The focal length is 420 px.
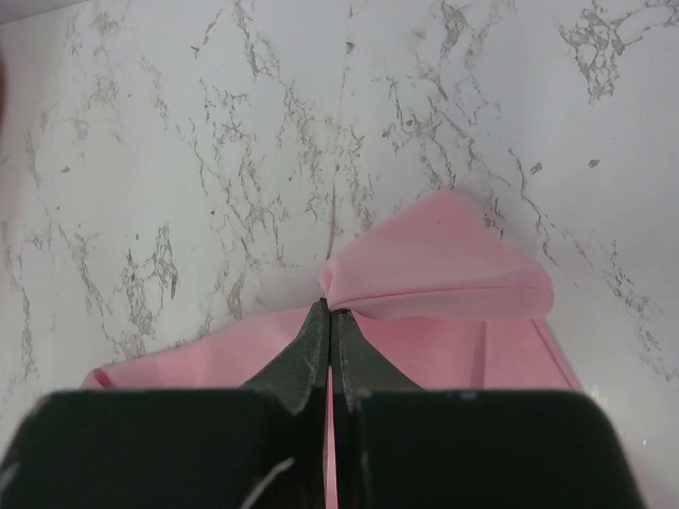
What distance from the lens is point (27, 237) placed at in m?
0.422

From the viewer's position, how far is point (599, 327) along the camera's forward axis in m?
0.209

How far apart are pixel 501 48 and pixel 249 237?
0.203m

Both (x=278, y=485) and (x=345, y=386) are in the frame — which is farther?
(x=345, y=386)

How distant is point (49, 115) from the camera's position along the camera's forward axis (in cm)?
42.2

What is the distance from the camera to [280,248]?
0.962ft

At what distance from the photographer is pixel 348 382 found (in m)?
0.081

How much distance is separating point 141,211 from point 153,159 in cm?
4.6

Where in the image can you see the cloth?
(446,270)

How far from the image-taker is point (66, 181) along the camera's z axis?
0.402 meters

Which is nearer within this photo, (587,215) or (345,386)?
(345,386)

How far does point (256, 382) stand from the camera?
81mm

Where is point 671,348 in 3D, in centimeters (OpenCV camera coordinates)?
(16.0, 4.5, 19.7)

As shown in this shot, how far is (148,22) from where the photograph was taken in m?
0.369

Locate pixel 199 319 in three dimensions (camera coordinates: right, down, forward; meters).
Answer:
(-0.106, 0.049, 0.319)

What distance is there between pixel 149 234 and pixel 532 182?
29.4cm

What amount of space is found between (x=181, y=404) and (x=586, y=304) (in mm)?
228

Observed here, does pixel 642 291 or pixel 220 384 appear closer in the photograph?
pixel 642 291
